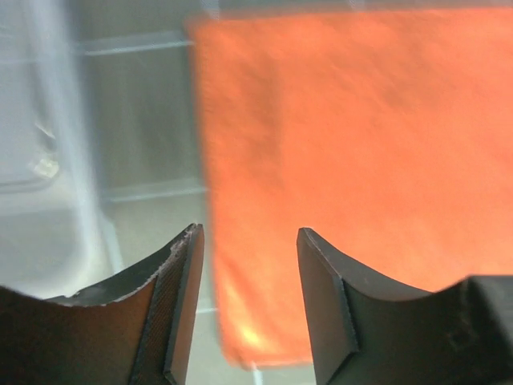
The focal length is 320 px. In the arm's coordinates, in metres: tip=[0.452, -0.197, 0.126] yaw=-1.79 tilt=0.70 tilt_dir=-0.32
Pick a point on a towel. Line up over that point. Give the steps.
Towel: pixel (345, 160)
Spot straight below the gripper: (239, 192)
Offset right in the image: about 0.085 m
Offset up in the image: about 0.026 m
Image right, in the arm's axes = (cos(yaw), sin(yaw)) = (cos(-1.79), sin(-1.79)) = (-0.217, -0.976)
Image up, in the arm's axes = (-sin(yaw), cos(yaw)) = (0.976, -0.217)
Move = offset right * image right + offset up * image up = 0.085 * (-0.217, -0.976) + 0.026 * (0.976, -0.217) = (0.007, -0.089) m
New position = tip + move = (0.452, -0.197) + (0.007, -0.089) = (0.459, -0.286) m
Distance to move = sqrt(0.007^2 + (-0.089)^2) = 0.089 m
Lined up before moving (within 0.02 m)? 0.089 >= 0.02, so no
